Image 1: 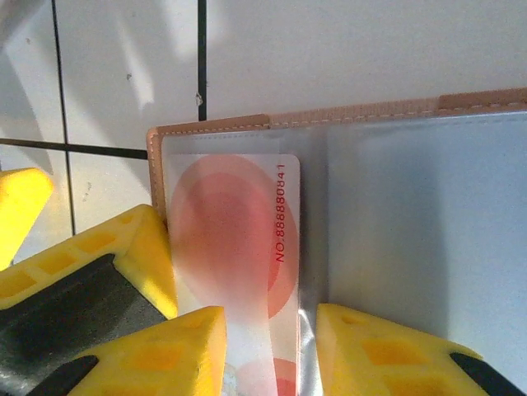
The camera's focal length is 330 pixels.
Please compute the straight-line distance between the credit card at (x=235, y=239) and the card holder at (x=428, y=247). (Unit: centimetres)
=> Roughly 5.2 centimeters.
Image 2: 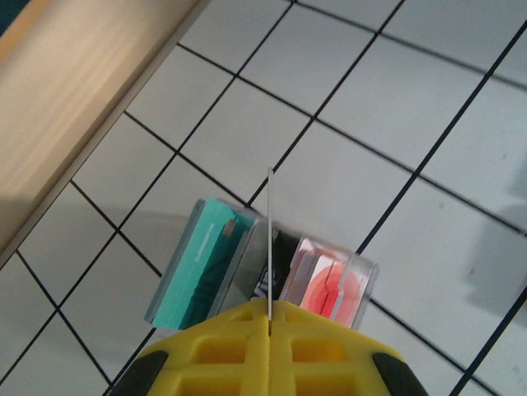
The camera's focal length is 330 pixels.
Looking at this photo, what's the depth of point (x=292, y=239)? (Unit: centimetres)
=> Roughly 22.2 centimeters.
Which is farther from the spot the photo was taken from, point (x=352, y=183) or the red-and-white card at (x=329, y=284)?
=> Point (x=352, y=183).
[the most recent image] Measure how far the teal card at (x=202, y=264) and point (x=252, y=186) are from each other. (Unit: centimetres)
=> Roughly 9.9 centimeters.
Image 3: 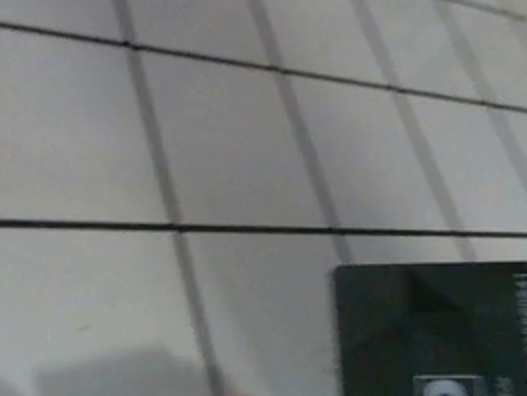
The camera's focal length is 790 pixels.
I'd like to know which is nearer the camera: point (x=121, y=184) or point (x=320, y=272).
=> Point (x=121, y=184).
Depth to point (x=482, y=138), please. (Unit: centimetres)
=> Roughly 55.8 centimeters.
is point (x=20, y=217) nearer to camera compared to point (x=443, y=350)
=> Nope.
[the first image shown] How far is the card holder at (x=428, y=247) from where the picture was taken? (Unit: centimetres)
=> Roughly 7.0 centimeters.
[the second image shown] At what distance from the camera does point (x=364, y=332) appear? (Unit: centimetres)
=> Roughly 23.5 centimeters.
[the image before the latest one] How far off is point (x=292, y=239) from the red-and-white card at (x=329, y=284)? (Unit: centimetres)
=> Roughly 3.8 centimeters.
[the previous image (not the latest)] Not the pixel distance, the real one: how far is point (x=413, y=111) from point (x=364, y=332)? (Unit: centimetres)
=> Roughly 17.9 centimeters.
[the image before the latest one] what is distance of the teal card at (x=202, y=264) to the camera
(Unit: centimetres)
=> Roughly 21.9 centimeters.
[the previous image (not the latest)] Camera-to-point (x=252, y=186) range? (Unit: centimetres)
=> Roughly 29.6 centimeters.
